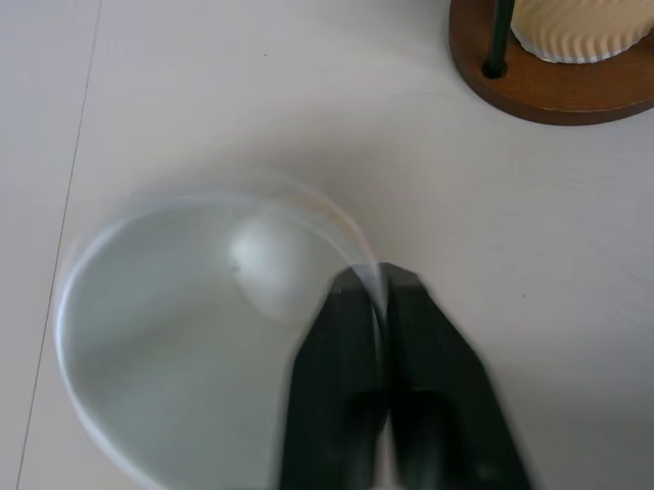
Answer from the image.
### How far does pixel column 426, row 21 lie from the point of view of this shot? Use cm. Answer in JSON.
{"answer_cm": 19.0}

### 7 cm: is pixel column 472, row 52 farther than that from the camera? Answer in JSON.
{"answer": true}

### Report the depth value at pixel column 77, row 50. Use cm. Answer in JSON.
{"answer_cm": 25.9}

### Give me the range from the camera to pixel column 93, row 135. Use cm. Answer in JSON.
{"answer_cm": 23.8}

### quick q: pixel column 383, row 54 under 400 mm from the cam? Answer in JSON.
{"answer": true}

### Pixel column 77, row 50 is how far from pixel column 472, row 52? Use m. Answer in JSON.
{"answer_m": 0.245}

